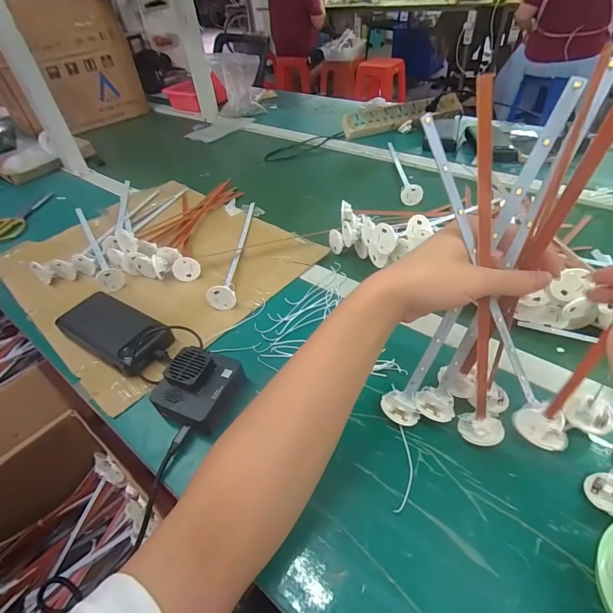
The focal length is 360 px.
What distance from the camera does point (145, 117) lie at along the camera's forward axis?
1384 mm

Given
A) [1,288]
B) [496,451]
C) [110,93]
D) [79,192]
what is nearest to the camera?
[496,451]

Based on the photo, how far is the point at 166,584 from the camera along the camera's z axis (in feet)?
0.724

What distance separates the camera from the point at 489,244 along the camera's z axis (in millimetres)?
271

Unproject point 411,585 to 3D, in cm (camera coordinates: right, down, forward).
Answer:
(8.0, 21.1, 27.4)

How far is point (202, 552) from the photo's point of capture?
0.763 ft

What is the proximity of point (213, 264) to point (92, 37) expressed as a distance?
117.8cm

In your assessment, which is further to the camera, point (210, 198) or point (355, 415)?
point (210, 198)

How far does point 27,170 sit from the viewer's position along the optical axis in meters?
0.986

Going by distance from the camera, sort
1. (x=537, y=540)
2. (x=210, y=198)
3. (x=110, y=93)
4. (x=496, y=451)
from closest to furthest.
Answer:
(x=537, y=540) → (x=496, y=451) → (x=210, y=198) → (x=110, y=93)

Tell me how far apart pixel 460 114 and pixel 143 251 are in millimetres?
934

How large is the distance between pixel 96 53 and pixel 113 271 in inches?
44.85

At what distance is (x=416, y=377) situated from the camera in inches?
13.54

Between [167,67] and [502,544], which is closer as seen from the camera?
[502,544]

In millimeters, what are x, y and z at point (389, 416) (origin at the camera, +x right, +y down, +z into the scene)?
(81, 108, 354)

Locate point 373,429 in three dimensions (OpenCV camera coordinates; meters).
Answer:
(0.067, 0.123, 0.362)

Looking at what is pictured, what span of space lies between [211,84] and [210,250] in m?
0.842

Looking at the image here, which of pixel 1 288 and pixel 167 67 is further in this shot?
pixel 167 67

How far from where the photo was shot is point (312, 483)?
0.916 ft

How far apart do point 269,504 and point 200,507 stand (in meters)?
0.047

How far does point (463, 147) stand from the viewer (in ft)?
2.923

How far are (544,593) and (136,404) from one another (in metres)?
0.404

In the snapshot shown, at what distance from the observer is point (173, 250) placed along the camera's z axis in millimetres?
569
